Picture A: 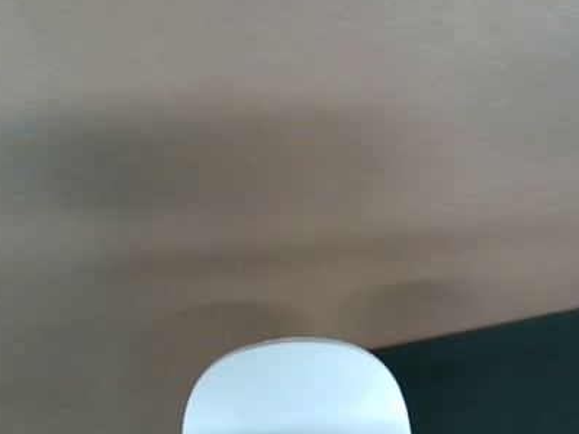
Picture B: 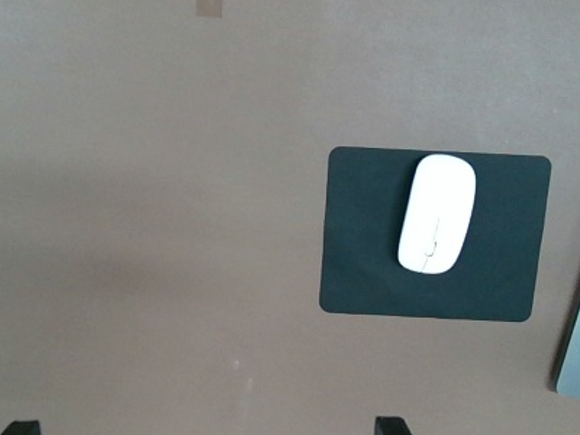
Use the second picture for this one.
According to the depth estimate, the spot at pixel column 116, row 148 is fifty-two centimetres from the camera.
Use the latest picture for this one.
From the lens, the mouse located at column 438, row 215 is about fifty-three centimetres away.
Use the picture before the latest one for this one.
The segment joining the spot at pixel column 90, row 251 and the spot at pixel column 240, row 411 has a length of eight centimetres.
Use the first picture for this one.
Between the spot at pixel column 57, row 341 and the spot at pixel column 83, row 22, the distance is eleven centimetres.
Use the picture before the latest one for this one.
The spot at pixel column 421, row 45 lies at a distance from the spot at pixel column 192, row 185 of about eight centimetres.
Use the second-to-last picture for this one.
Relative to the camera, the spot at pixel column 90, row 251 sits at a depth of nineteen centimetres.
